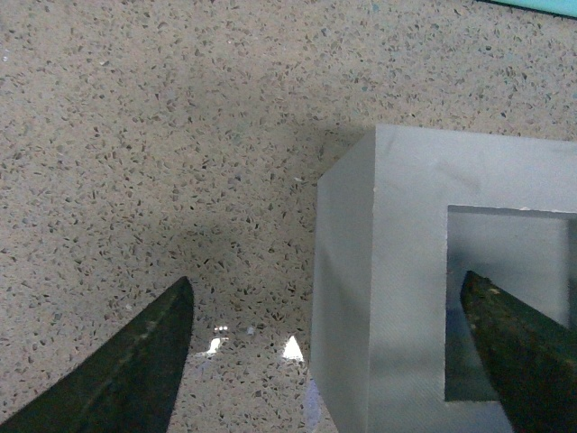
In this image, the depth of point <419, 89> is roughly 7.0 in.
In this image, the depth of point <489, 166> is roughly 3.7 in.
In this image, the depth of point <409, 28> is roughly 7.1 in.
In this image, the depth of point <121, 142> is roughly 6.3 in.
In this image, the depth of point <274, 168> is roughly 6.5 in.
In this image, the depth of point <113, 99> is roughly 6.3 in.
